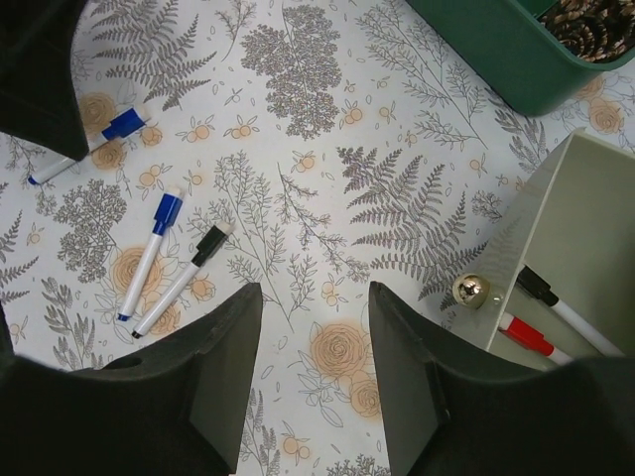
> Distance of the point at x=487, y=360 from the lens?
That's 7.6 cm.
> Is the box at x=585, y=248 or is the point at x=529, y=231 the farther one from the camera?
Probably the box at x=585, y=248.
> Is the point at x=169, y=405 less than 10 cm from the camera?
yes
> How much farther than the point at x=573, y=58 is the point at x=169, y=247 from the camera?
My estimate is 6.4 cm.
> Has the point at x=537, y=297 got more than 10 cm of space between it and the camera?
yes
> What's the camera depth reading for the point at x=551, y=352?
About 26.7 cm.
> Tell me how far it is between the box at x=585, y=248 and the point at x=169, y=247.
Roughly 31.2 cm in a straight line.
